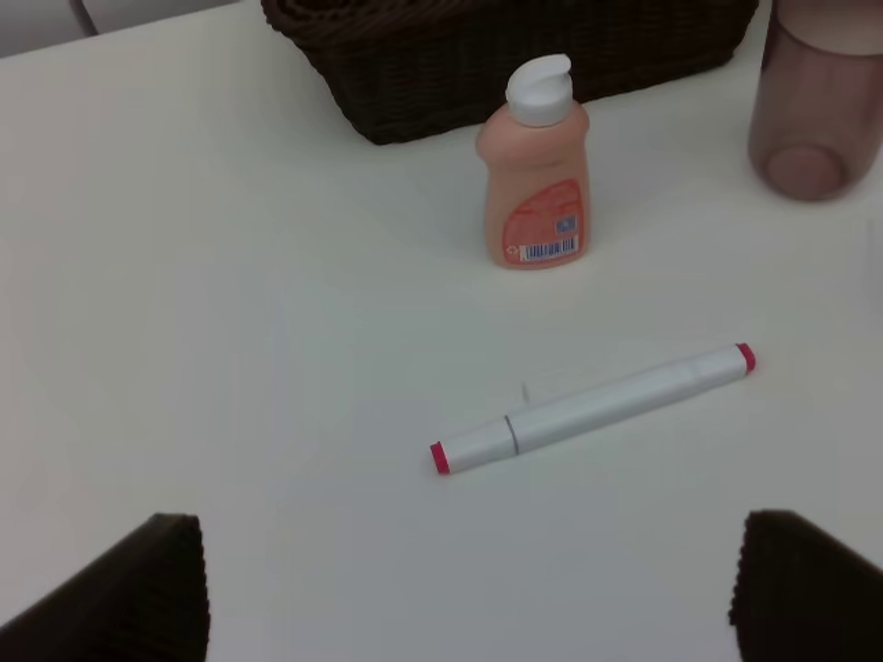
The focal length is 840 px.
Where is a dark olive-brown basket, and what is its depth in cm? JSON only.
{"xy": [455, 69], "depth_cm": 46.9}
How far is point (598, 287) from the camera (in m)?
0.437
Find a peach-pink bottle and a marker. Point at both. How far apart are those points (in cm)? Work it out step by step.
Peach-pink bottle: at (536, 167), depth ≈ 38.9 cm
Marker: at (592, 408), depth ≈ 38.4 cm
Gap across the image ≈ 11.4 cm
Depth gap = 38.9 - 38.4 = 0.5 cm
Straight-line distance = sqrt(gap across the image^2 + depth gap^2) = sqrt(11.4^2 + 0.5^2) = 11.4 cm
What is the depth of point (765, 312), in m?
0.420
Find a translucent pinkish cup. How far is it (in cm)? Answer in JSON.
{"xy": [816, 109], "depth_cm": 40.3}
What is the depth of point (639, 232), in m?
0.456
